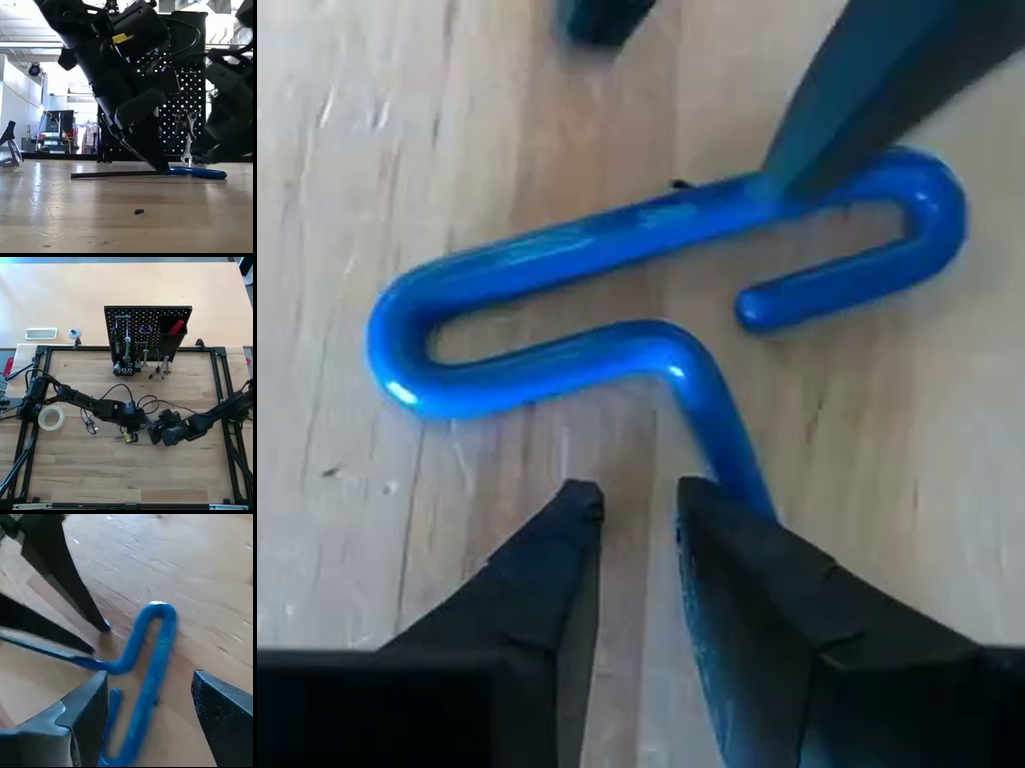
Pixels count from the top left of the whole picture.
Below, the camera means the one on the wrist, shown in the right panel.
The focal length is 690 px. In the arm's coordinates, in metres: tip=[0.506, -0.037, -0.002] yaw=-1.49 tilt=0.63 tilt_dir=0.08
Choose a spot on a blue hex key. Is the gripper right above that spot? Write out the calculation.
Blue hex key: at (640, 350)
Where the gripper would land: (647, 512)
Offset right in the image ≈ -0.002 m
Offset up in the image ≈ 0.025 m
Image right, in the arm's axes = (cos(yaw), sin(yaw)) = (cos(-1.49), sin(-1.49)) = (0.081, -0.997)
Image up, in the arm's axes = (-sin(yaw), cos(yaw)) = (0.997, 0.081)
Move = offset right * image right + offset up * image up = -0.002 * (0.081, -0.997) + 0.025 * (0.997, 0.081) = (0.025, 0.004) m
Target = tip + move = (0.506, -0.037) + (0.025, 0.004) = (0.531, -0.033) m
Distance to move = sqrt(0.025^2 + 0.004^2) = 0.025 m
Lined up (within 0.02 m)? 0.025 >= 0.02, so no
